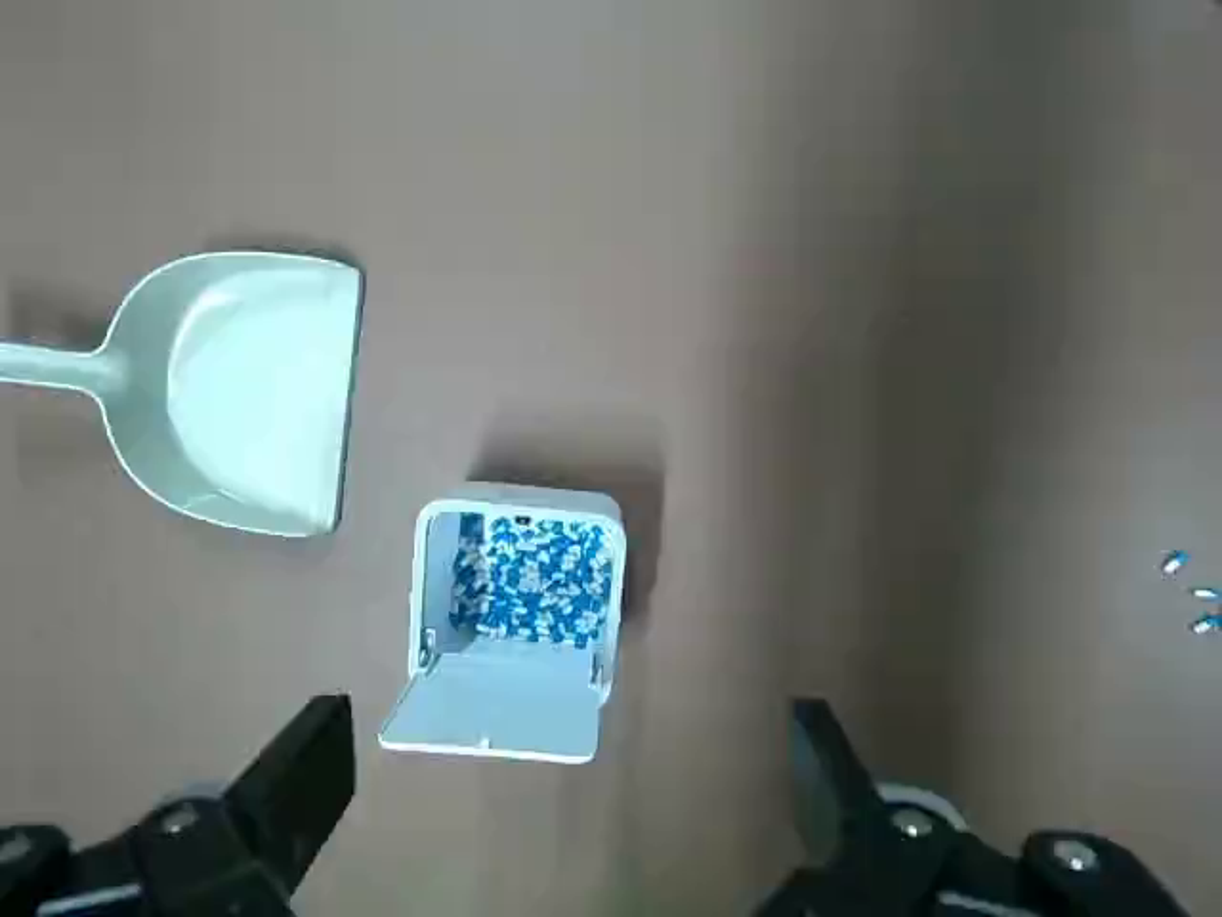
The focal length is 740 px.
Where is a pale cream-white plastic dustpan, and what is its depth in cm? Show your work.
Location: (218, 377)
Endpoints: (163, 500), (188, 257)
Size in the image = sqrt((188 - 163)^2 + (500 - 257)^2) = 244 px
True size: about 20.3 cm
Depth = focal length * true size / size in the image = 740 * 20.3 / 244 = 61.6 cm
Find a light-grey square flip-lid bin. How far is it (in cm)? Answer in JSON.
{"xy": [516, 564], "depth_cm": 63.9}
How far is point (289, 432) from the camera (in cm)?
63.1
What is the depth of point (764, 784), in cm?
67.7
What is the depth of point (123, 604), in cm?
65.4
